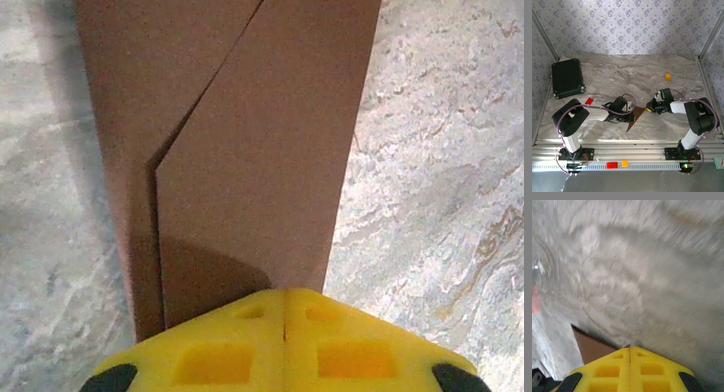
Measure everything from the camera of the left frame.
<question>Fingertips to the paper near (246, 67), what's the distance?
[a] 4.1 inches
[b] 1.9 inches</question>
<answer>b</answer>
